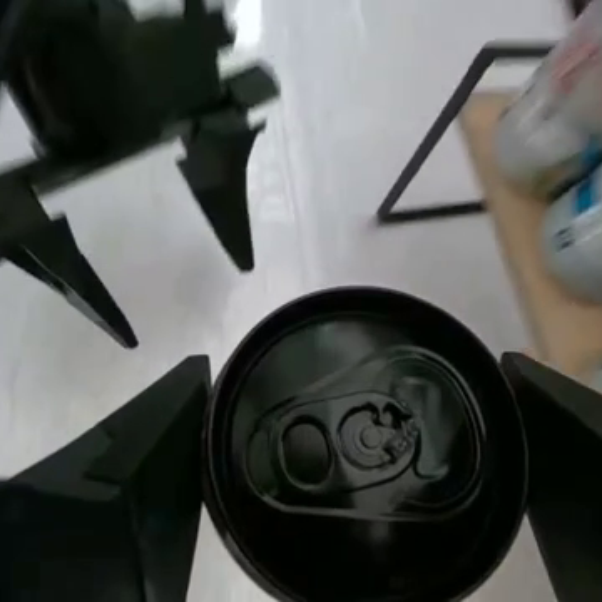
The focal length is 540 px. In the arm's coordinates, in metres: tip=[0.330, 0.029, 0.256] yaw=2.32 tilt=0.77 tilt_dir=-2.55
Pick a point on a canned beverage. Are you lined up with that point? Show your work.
Canned beverage: pixel (357, 438)
Spot straight below the gripper: (357, 393)
Offset right in the picture ≈ -0.004 m
Offset up in the picture ≈ -0.011 m
Picture right, in the arm's axes = (cos(yaw), sin(yaw)) = (cos(2.32), sin(2.32)) = (-0.681, 0.732)
Picture up, in the arm's axes = (-sin(yaw), cos(yaw)) = (-0.732, -0.681)
Move = offset right × picture right + offset up × picture up = -0.004 × (-0.681, 0.732) + (-0.011) × (-0.732, -0.681) = (0.011, 0.005) m
Goal = tip + move = (0.330, 0.029) + (0.011, 0.005) = (0.341, 0.034) m
Distance to move = √(0.011² + 0.005²) = 0.012 m
Lined up (within 0.02 m)? 0.012 < 0.02, so yes
